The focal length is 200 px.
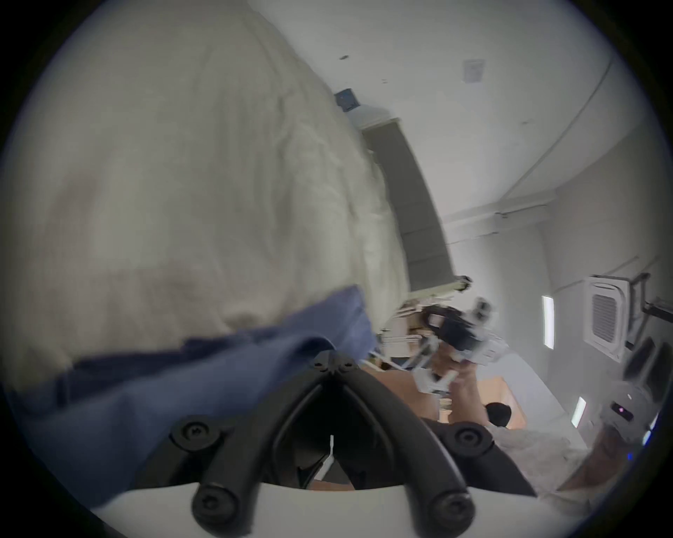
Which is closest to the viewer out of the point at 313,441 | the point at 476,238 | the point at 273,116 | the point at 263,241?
the point at 313,441

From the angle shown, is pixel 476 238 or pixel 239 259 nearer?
pixel 239 259

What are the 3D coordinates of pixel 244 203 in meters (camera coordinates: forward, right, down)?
(0.165, -0.086, -0.061)

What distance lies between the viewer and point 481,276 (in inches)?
150.30

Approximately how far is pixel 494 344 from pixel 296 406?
1.203ft

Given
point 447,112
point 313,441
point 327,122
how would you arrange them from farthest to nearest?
1. point 447,112
2. point 327,122
3. point 313,441

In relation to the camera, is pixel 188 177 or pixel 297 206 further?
pixel 297 206

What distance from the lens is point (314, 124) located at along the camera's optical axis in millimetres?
391

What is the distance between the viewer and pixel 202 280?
11.6 cm

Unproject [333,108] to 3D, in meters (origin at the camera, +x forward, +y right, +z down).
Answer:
(0.652, -0.016, -0.674)

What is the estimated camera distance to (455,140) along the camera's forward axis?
1.43 meters

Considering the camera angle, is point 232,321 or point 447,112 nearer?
point 232,321

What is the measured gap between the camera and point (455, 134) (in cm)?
134.4

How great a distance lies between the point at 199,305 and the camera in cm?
11.0

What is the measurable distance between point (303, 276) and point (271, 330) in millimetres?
82

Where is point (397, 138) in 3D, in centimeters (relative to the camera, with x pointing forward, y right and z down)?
(107.7, 39.5, -85.4)

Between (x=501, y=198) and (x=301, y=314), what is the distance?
5.03 meters

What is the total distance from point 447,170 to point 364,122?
57.48 inches

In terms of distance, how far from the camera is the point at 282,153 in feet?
0.80

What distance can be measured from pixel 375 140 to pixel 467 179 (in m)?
2.11

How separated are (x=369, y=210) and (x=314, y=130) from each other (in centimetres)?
38.4

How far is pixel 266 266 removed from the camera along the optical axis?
0.18 m

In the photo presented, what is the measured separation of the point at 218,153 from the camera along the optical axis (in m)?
0.14
